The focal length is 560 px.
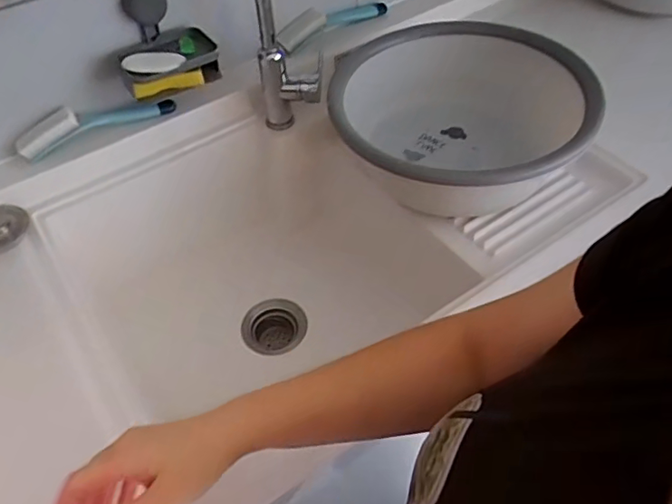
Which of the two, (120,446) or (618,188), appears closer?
(120,446)

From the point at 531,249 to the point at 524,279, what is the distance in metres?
0.040

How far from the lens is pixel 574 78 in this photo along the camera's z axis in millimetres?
834

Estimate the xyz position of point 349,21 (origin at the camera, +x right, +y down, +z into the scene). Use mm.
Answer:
(22, -389, 950)

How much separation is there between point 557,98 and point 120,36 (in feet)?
2.122

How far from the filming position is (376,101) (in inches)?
34.11

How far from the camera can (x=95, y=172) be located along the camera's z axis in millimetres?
855

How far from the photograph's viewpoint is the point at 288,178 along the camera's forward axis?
953 mm

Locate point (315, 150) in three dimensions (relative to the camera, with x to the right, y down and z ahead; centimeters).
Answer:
(-3.4, -16.7, 92.8)

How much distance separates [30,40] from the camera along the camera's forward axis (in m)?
0.755

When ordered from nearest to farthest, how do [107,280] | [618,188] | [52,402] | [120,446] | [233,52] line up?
[120,446], [52,402], [618,188], [107,280], [233,52]

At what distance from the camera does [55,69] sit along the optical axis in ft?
2.618

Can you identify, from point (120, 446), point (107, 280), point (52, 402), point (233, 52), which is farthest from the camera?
point (233, 52)

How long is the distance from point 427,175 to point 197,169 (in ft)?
1.334

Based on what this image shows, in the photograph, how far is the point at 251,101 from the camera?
906 millimetres

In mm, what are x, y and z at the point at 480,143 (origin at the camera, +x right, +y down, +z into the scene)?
(230, -172, 896)

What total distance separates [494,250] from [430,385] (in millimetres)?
379

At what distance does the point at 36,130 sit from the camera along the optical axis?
81.4cm

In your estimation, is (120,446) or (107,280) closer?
(120,446)

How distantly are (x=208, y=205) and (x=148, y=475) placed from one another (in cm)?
58.0

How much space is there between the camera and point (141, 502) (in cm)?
41.6

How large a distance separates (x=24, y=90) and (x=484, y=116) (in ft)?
2.253

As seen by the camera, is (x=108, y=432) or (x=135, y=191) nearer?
(x=108, y=432)
